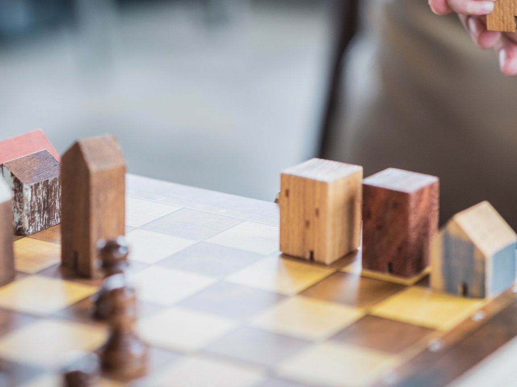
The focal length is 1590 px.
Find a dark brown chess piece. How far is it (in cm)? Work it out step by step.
Location: (124, 339)
Endpoints: (123, 286), (124, 380)
Apparent span = √((124 − 123)² + (380 − 286)²) = 94 px
Actual span ≈ 3.8 cm
Depth = focal length × actual span ÷ apparent span = 1590 × 3.8 ÷ 94 = 64.3 cm
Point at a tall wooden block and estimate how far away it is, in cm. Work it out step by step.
Location: (92, 200)
Endpoints: (80, 275), (101, 136)
Apparent span = √((101 − 80)² + (275 − 136)²) = 141 px
Actual span ≈ 6.6 cm
Depth = focal length × actual span ÷ apparent span = 1590 × 6.6 ÷ 141 = 74.4 cm
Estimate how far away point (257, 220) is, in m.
0.807
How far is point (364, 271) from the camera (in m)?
0.742
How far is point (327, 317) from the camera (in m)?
0.689
